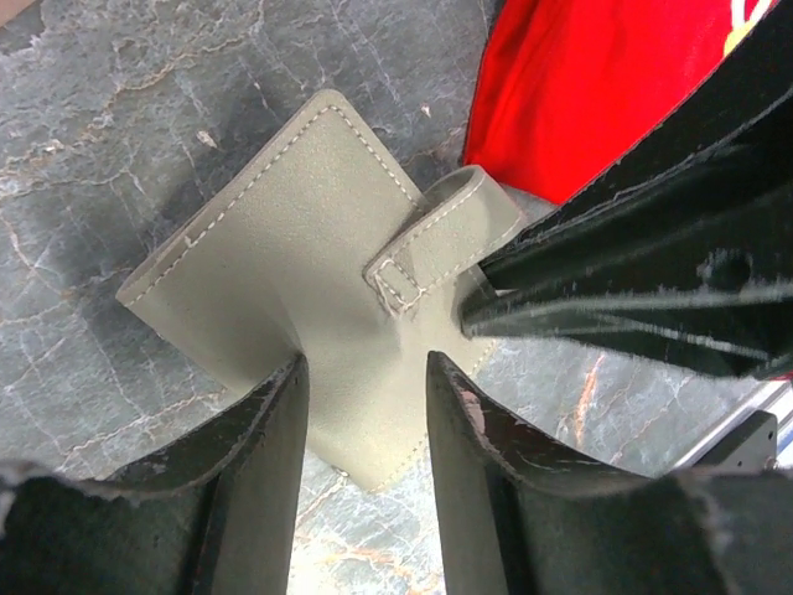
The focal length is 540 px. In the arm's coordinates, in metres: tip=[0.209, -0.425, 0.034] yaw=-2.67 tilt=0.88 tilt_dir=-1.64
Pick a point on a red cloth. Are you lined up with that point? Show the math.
Red cloth: at (594, 65)
Where the gripper would land if it went straight down: (354, 361)
Error right in the image ~ 0.105 m
Error up in the image ~ 0.095 m
Image right, in the arm's axes = (cos(yaw), sin(yaw)) = (cos(-2.67), sin(-2.67)) = (-0.891, -0.454)
Image up, in the arm's axes = (-sin(yaw), cos(yaw)) = (0.454, -0.891)
Move = error right * image right + error up * image up = 0.105 * (-0.891, -0.454) + 0.095 * (0.454, -0.891) = (-0.050, -0.132) m
Goal = tip + move = (0.209, -0.425) + (-0.050, -0.132) = (0.159, -0.557) m
Distance to move = sqrt((-0.050)**2 + (-0.132)**2) = 0.141 m
Lined up (within 0.02 m)? 0.141 >= 0.02, so no
